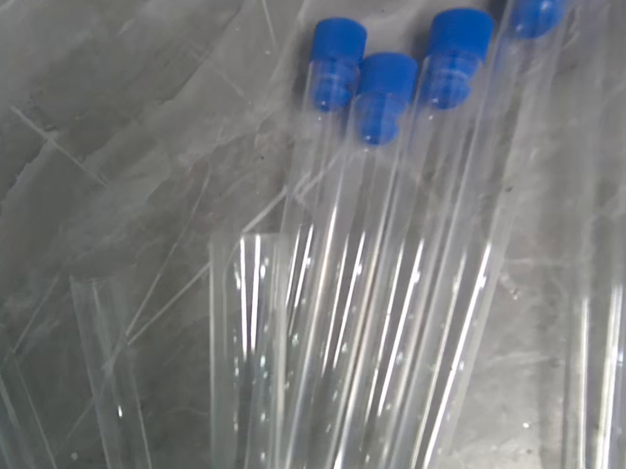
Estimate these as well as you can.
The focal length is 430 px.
Operator: How wide do my fingers need to spread to hold the blue stopper at [386, 69] in metres? Return JSON.
Robot: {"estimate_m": 0.015}
Operator: The blue stopper at [386, 69] is how far from the camera in metres? Return JSON.
Robot: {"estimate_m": 0.120}
